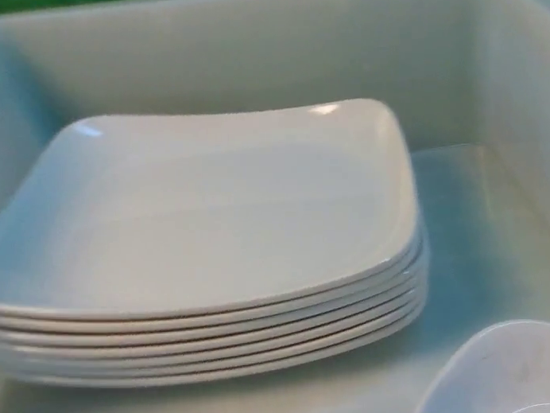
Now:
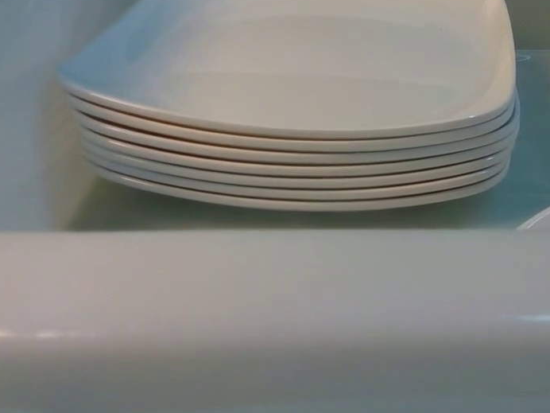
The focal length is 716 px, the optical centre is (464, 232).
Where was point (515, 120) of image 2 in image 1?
[425, 247]
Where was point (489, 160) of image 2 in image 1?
[409, 294]
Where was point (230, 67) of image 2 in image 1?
[132, 236]
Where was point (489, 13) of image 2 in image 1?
[382, 137]
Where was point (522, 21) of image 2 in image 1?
[420, 124]
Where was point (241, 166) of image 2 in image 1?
[156, 353]
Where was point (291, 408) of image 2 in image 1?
out of view
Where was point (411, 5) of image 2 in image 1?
[308, 133]
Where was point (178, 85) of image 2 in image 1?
[80, 268]
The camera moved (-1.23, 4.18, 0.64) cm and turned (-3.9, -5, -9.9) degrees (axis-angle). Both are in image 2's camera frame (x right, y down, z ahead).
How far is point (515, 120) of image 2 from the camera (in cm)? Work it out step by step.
In image 1: (425, 247)
Lens distortion: small
Corrected for the turn = (425, 247) rotated by (3.9, 5, 9.9) degrees = (489, 197)
Shift in y = 197 - 120 = 77 px
Pixels from centre = 197 - 232 = -35 px
Depth = (focal length * move down - pixels from centre * move ahead) / shift = (716 * 4.18 - (-35) * 0.64) / 77 = (2992.88 - (-22.4)) / 77 = 3015.28 / 77 = 39.2 cm
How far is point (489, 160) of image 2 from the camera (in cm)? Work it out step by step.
In image 1: (409, 294)
Lens distortion: small
Corrected for the turn = (409, 294) rotated by (3.9, 5, 9.9) degrees = (466, 240)
Shift in y = 240 - 160 = 80 px
Pixels from centre = 240 - 232 = 8 px
Depth = (focal length * move down - pixels from centre * move ahead) / shift = (716 * 4.18 - 8 * 0.64) / 80 = (2992.88 - 5.12) / 80 = 2987.76 / 80 = 37.3 cm
